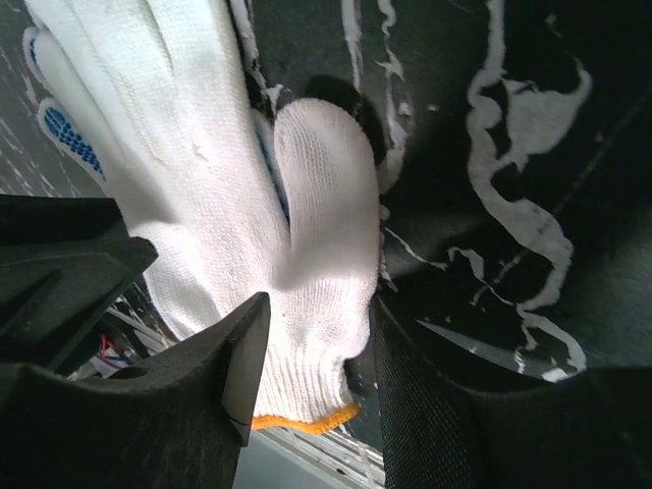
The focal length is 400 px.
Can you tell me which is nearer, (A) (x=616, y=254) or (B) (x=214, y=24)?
(A) (x=616, y=254)

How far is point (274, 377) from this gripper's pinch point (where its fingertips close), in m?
0.06

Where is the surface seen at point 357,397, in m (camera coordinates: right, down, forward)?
(0.016, 0.078, 0.208)

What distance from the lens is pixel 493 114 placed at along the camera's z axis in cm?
8.8

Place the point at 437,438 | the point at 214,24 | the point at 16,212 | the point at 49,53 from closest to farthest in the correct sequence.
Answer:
the point at 437,438
the point at 214,24
the point at 49,53
the point at 16,212

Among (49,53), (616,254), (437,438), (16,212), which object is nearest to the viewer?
(437,438)

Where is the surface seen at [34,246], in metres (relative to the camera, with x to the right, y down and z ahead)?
(-0.114, -0.001, 0.154)

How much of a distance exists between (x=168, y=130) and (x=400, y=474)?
0.425 feet

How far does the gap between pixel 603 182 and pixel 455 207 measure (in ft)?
0.11

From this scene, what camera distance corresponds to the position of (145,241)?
0.555 feet

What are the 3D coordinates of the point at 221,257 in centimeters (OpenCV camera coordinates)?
(-4.2, 0.3, 16.1)

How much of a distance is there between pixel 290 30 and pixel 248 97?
0.095ft

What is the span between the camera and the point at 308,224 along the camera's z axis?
0.13 meters

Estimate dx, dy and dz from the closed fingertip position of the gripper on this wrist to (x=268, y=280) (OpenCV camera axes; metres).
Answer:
(-0.020, -0.007, 0.005)

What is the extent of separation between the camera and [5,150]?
30.4 centimetres

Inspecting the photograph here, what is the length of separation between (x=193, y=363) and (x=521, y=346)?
9.8cm

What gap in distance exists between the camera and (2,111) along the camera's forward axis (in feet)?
0.85

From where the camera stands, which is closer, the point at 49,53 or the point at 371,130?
the point at 371,130

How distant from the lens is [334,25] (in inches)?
3.82

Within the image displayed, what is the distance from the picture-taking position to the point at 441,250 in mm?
119

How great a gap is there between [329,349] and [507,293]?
0.268 ft

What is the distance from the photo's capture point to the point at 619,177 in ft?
0.27

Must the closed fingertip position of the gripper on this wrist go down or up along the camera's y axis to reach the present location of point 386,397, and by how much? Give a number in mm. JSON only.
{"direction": "down", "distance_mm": 21}

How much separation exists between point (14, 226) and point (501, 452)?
0.22 metres

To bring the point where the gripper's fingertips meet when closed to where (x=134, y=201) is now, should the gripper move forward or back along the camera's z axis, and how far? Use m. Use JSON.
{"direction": "forward", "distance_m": 0.030}

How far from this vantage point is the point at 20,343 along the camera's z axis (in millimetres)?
162
